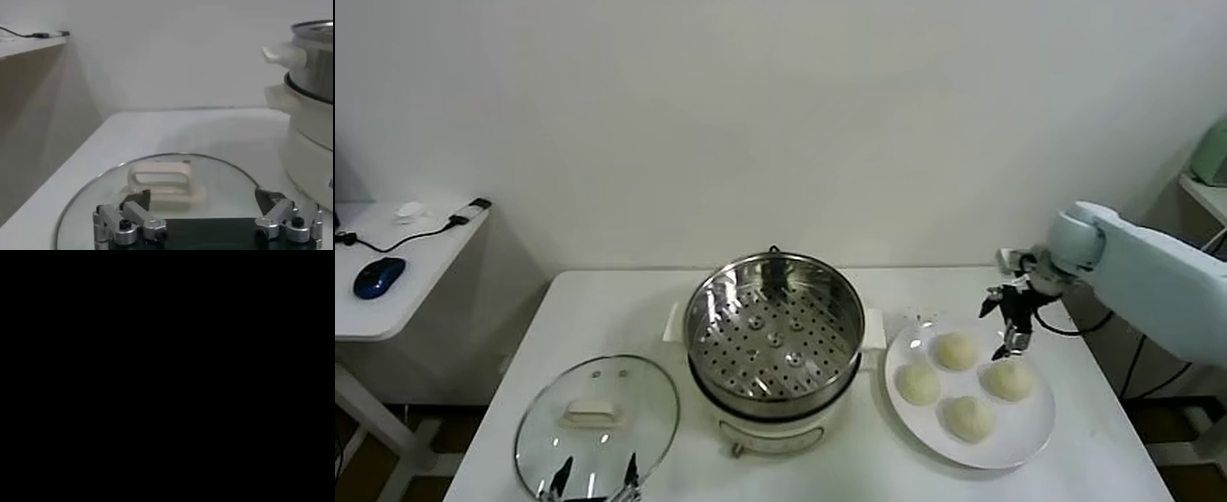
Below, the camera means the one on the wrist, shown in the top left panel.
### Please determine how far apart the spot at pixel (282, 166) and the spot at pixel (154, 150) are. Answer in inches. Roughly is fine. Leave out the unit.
10

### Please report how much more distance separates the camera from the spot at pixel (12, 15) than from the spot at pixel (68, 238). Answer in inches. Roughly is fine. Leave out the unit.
15

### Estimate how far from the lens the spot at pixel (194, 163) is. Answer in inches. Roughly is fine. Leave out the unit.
18

